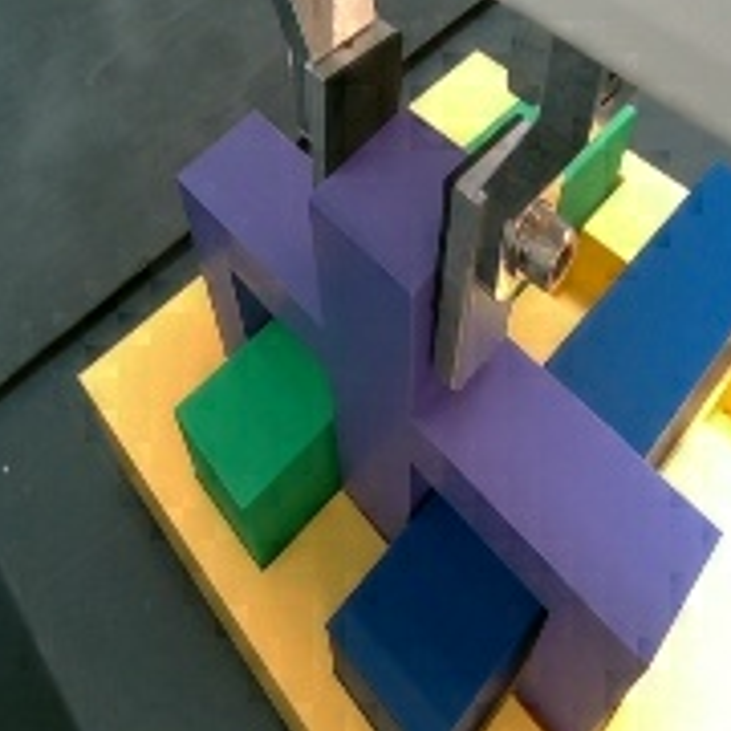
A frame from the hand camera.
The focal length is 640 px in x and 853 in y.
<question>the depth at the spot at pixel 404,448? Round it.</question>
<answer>0.16 metres.</answer>
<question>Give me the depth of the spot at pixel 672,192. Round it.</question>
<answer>0.28 metres.</answer>
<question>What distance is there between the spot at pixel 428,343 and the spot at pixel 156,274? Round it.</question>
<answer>0.25 metres.</answer>
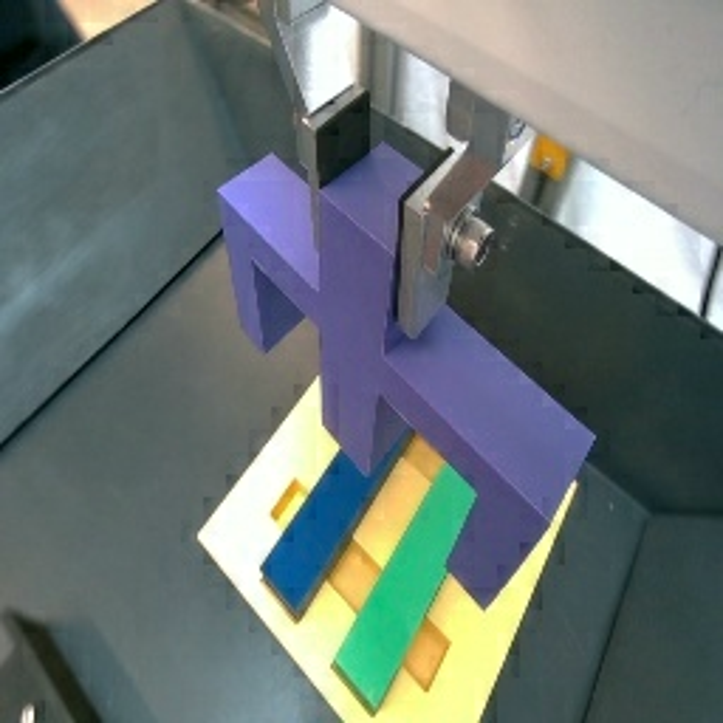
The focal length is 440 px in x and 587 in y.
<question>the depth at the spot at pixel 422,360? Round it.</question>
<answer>0.15 metres.</answer>
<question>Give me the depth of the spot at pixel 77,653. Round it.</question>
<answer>0.37 metres.</answer>
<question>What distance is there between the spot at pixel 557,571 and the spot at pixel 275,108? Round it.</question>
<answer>0.48 metres.</answer>
